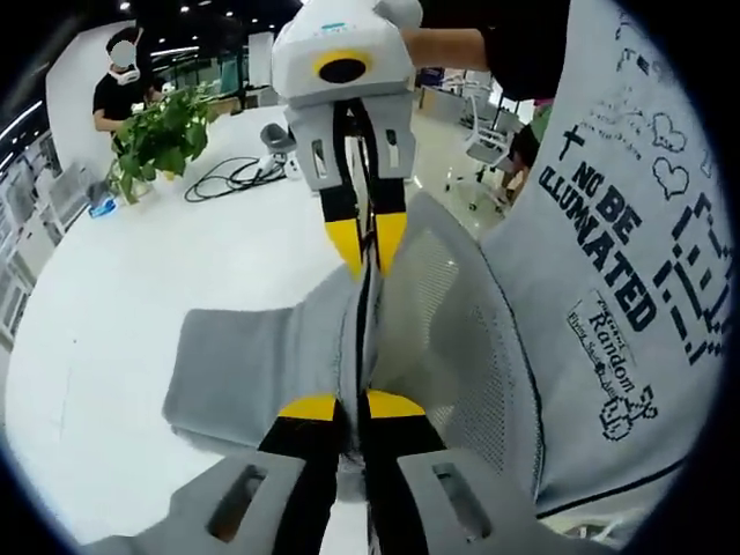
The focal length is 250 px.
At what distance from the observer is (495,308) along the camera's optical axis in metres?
0.20

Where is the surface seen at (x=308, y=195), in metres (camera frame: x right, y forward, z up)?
(-0.123, 0.540, 0.200)

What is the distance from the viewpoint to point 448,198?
213.3 cm

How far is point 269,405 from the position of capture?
0.24 metres

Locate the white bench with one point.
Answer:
(139,289)

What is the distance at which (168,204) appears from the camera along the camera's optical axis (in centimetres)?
50.3

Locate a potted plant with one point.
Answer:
[162,139]

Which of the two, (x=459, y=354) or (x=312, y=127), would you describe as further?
(x=459, y=354)

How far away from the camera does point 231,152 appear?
2.350 feet

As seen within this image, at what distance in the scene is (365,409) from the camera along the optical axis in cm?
9.4

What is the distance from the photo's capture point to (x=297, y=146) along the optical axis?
5.56 inches

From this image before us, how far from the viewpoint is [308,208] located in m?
0.51

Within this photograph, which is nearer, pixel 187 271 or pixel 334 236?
pixel 334 236

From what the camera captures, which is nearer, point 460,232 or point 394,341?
point 460,232

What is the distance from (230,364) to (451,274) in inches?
11.31

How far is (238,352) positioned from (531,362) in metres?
0.32

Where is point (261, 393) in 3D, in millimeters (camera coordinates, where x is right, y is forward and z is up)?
(-115, 248, -130)

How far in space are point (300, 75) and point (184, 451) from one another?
1.270 feet

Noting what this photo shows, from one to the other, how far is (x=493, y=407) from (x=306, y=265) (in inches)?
13.40

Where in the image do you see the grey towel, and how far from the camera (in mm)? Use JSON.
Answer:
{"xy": [278, 359], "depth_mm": 276}
